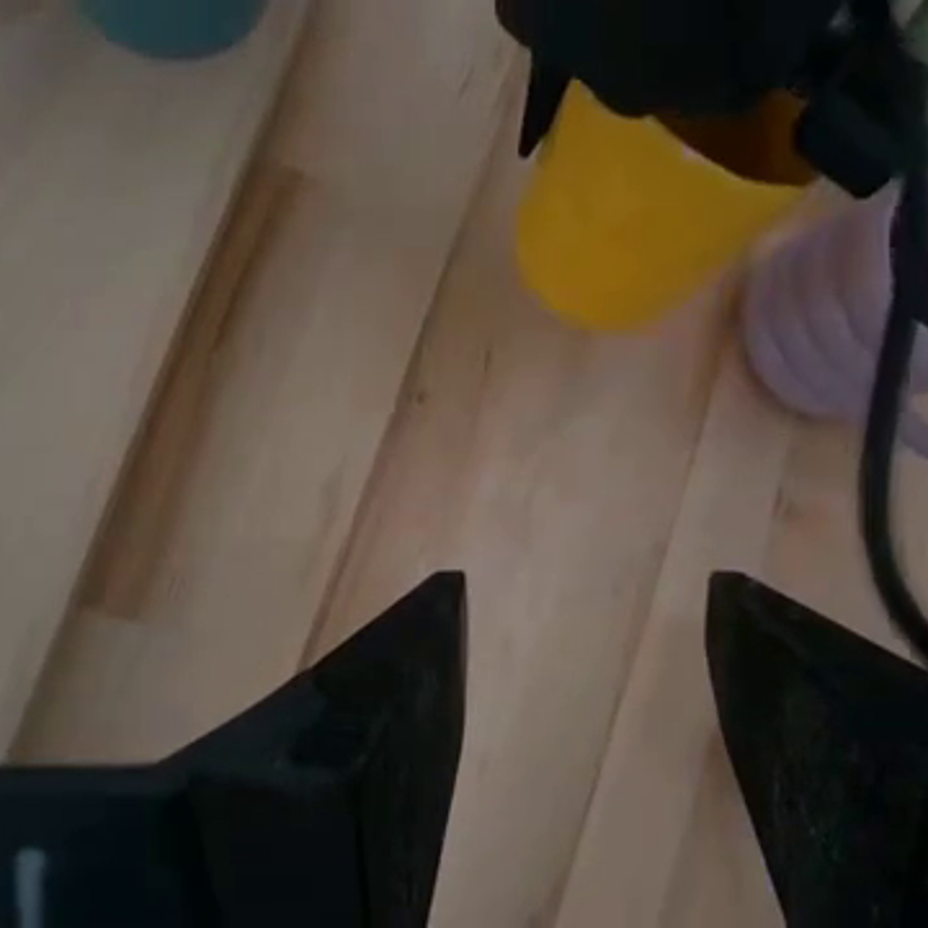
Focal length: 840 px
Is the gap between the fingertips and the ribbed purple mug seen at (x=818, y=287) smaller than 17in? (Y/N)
Y

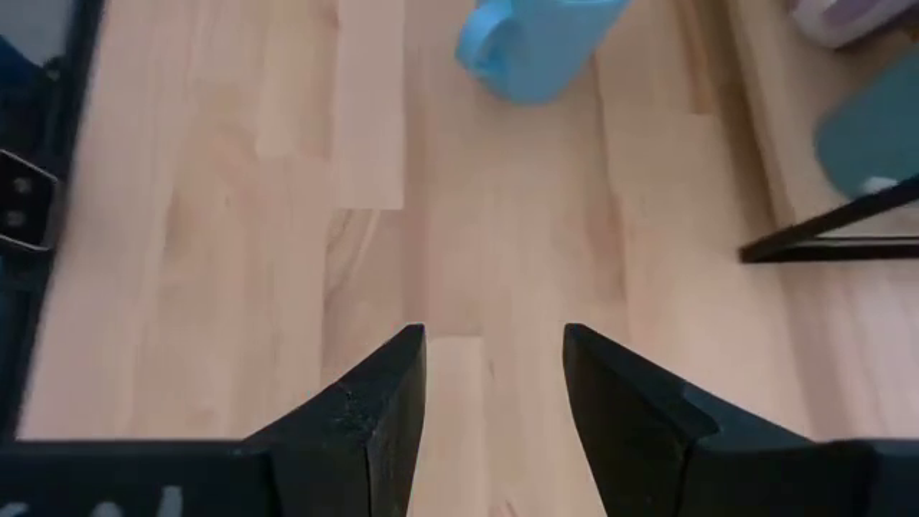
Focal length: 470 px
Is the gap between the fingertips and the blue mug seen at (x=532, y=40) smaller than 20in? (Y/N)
Y

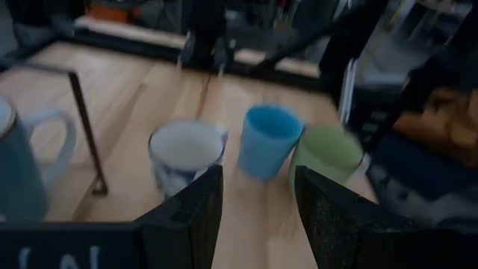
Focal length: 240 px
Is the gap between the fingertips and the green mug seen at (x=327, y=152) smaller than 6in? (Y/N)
N

